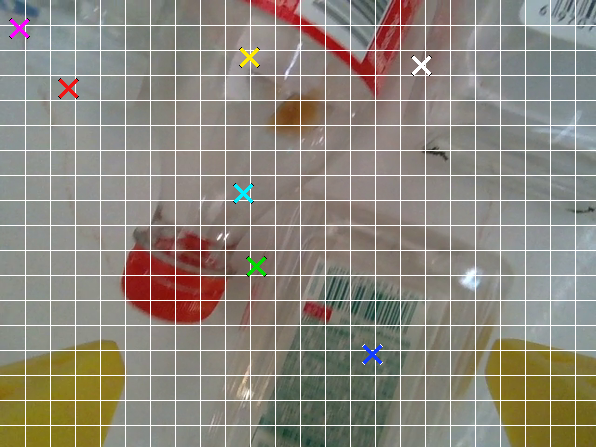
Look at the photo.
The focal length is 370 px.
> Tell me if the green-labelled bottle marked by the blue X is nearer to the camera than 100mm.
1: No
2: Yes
2
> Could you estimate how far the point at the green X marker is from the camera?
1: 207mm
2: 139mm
2
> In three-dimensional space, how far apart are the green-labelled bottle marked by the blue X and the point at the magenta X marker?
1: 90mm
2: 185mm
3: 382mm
2
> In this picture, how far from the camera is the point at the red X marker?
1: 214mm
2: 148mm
2
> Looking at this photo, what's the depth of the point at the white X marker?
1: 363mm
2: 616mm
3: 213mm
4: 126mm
4
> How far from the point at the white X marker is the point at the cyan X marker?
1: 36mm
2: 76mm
2
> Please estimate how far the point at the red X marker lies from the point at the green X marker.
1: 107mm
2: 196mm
1
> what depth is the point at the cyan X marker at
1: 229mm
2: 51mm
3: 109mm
3
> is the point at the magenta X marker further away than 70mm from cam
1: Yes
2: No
1
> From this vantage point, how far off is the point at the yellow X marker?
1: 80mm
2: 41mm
1
